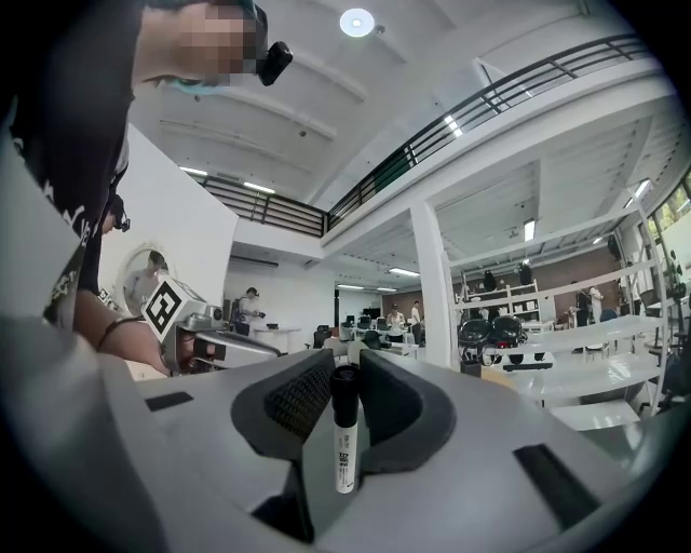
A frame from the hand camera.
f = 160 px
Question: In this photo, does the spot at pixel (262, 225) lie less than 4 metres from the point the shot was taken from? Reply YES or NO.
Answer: YES

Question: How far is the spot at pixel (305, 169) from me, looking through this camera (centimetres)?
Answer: Maybe 538.2 centimetres.

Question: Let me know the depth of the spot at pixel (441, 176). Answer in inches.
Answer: Estimated at 61.7 inches.

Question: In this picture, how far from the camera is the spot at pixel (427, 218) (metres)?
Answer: Around 1.701 metres.

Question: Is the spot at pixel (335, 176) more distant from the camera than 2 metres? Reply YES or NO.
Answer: YES

